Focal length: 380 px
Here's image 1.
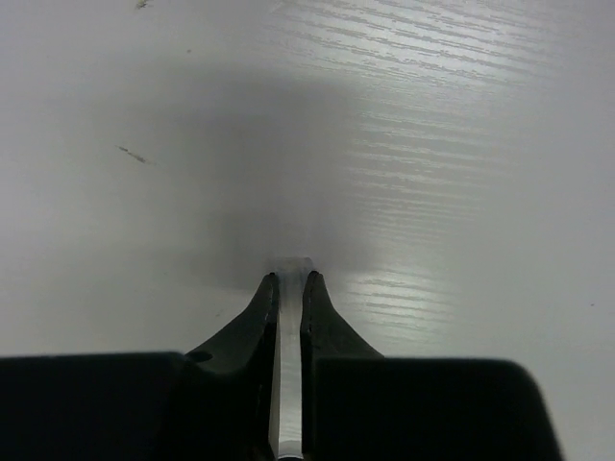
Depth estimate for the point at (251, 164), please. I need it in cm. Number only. 13.4
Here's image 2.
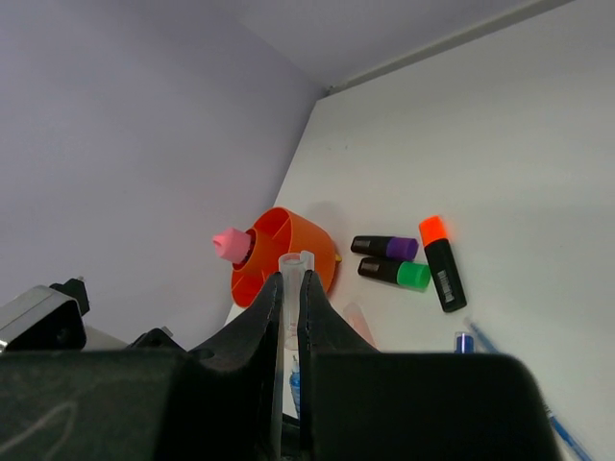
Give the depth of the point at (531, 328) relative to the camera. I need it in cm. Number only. 29.8
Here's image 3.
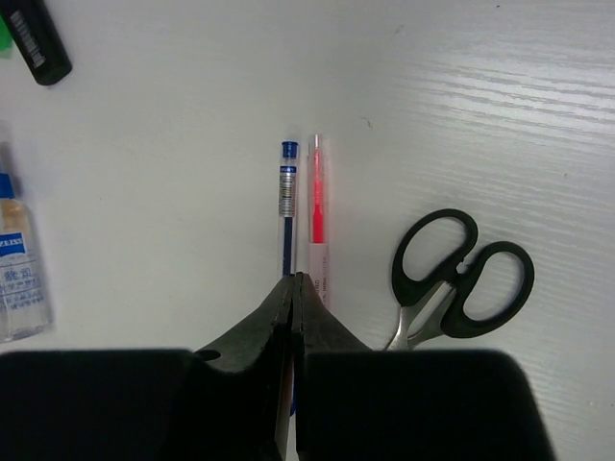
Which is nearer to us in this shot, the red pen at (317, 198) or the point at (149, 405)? point at (149, 405)
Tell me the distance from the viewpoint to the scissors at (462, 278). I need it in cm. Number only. 17.1
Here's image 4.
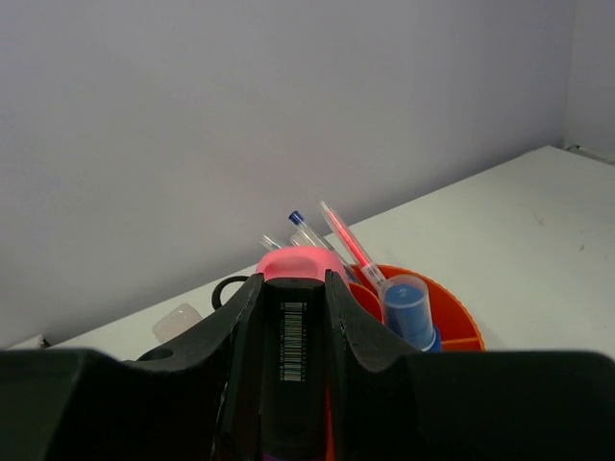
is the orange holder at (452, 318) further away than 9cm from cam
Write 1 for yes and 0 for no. 1
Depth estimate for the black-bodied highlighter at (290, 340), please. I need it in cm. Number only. 12.5
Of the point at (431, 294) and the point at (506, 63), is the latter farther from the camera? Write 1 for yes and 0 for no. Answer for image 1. 0
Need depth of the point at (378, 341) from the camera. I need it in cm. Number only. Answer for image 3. 19.2
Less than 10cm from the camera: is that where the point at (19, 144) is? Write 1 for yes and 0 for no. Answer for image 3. 0
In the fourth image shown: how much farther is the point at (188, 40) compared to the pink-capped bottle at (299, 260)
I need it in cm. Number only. 19.1
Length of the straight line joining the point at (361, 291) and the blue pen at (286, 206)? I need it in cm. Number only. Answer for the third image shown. 5.7
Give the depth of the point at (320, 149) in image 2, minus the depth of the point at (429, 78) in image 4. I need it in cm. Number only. 26.4
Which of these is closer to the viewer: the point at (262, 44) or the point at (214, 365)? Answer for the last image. point at (214, 365)
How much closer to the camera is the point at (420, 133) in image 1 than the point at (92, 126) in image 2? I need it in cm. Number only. 48.7
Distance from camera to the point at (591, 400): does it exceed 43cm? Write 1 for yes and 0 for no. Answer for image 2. 0
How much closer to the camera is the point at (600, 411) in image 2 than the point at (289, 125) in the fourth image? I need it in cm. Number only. 17.9
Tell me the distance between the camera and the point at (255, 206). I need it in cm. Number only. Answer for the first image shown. 13.9
